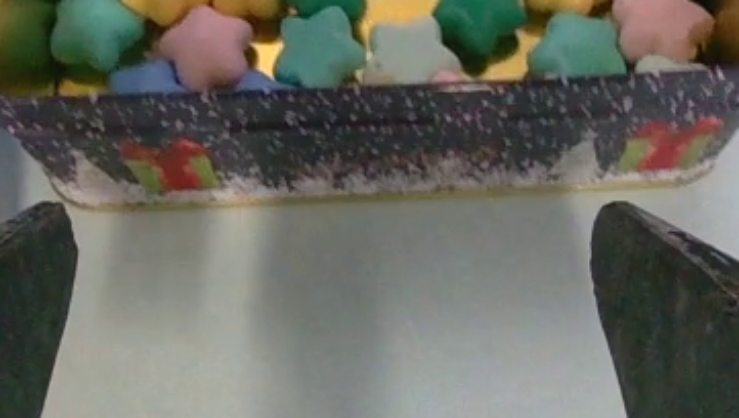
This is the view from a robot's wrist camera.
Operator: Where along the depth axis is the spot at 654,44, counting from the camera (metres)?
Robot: approx. 0.216 m
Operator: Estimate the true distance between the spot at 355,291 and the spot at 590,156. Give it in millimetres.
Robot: approx. 63 mm
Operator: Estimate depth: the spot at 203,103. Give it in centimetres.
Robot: approx. 17.2 cm
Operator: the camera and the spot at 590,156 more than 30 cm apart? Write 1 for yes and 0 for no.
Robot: 0
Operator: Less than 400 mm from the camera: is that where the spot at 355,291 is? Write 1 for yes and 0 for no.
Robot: 1
